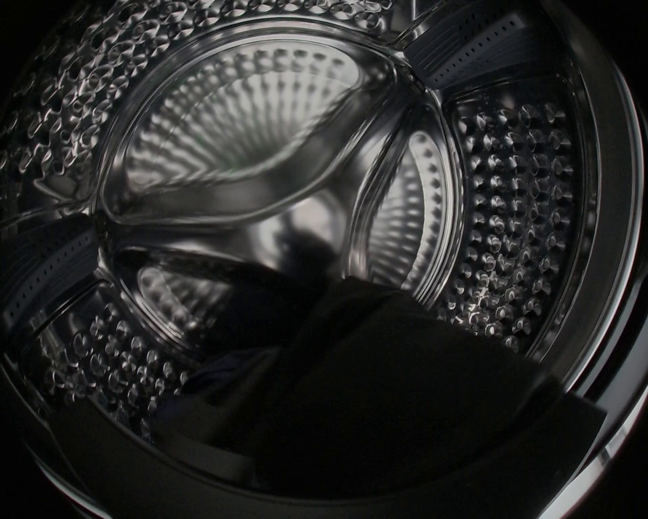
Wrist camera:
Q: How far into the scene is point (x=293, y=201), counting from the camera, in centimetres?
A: 14.1 centimetres
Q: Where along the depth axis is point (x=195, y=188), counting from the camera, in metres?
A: 0.132 metres
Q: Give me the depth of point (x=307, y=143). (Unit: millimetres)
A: 138 millimetres
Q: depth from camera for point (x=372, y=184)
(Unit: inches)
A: 6.3 inches
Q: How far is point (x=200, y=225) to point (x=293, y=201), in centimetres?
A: 9.0 centimetres
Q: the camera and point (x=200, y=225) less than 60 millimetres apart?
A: no
